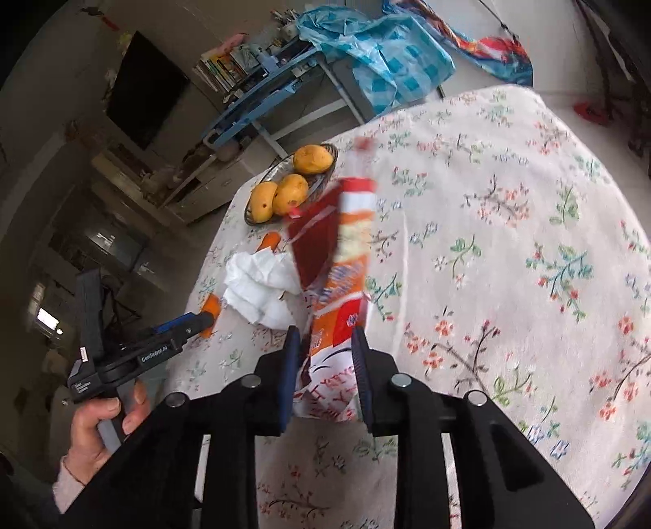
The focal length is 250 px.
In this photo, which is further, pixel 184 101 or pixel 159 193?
pixel 159 193

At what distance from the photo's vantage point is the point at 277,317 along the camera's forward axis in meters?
0.206

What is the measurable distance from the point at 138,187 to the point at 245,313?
396.0 cm

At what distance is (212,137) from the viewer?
130.2 centimetres

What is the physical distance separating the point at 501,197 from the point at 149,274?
3.583 metres

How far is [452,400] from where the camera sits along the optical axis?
0.070 m

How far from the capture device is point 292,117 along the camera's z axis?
1312 mm

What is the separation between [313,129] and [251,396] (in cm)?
162.2

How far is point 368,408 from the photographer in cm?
7.0

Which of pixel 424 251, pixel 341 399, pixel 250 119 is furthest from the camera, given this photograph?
pixel 250 119

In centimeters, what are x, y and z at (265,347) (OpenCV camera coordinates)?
(-5.1, 6.3, 20.1)

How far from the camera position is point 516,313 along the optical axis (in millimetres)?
105

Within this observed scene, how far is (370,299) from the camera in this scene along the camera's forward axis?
0.169m

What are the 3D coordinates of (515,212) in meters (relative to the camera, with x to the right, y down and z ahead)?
(0.130, -0.042, 0.132)

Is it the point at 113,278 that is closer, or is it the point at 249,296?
the point at 249,296

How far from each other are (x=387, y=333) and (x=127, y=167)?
143.08 inches

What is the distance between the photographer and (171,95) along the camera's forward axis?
1.267m
